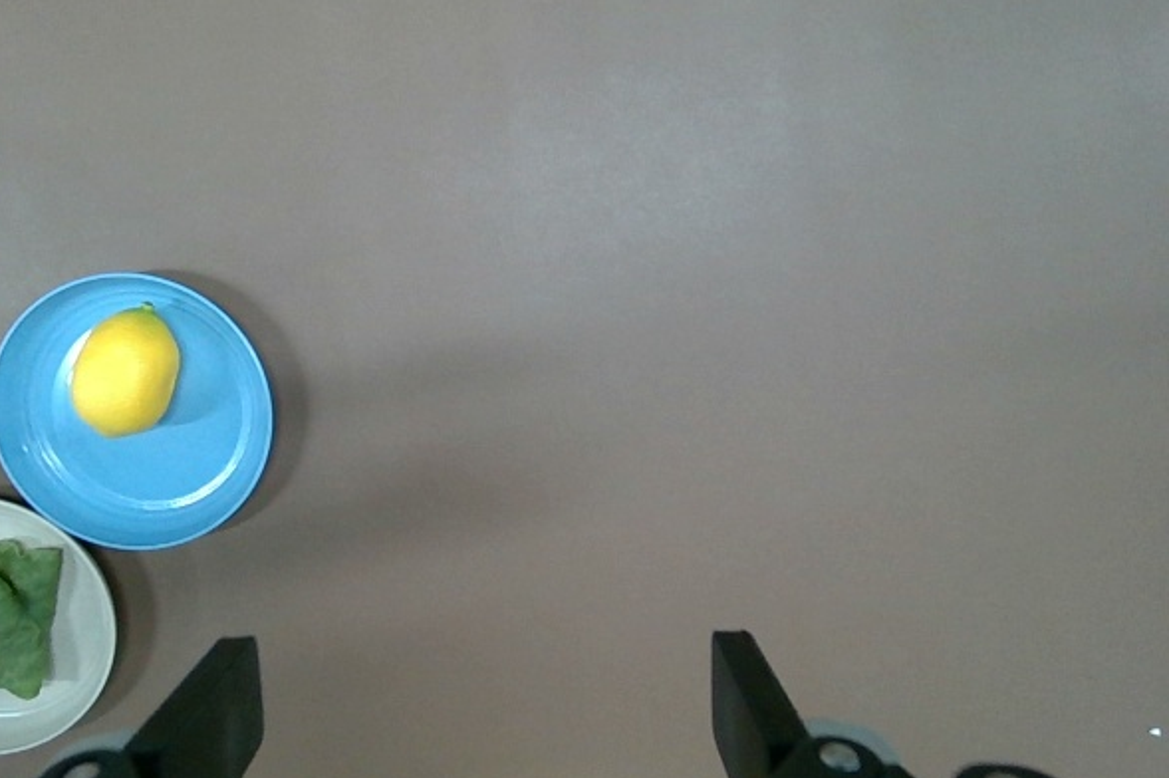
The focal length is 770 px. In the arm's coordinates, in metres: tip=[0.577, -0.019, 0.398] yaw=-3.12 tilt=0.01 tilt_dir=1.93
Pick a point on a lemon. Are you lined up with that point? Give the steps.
Lemon: pixel (126, 370)
Going straight down, the gripper lands at: (517, 380)
Gap right in the picture ≈ -0.250 m
Gap up in the picture ≈ 0.019 m
Picture right, in the arm's axes = (cos(yaw), sin(yaw)) = (cos(-3.12), sin(-3.12)) = (-1.000, -0.022)
Picture up, in the arm's axes = (-sin(yaw), cos(yaw)) = (0.022, -1.000)
Move = gap right × picture right + gap up × picture up = -0.250 × (-1.000, -0.022) + 0.019 × (0.022, -1.000) = (0.250, -0.013) m
Target = tip + move = (0.577, -0.019) + (0.250, -0.013) = (0.827, -0.032) m
Distance to move = √(0.250² + (-0.013)²) = 0.250 m
Lined up (within 0.02 m)? 0.250 ≥ 0.02, so no
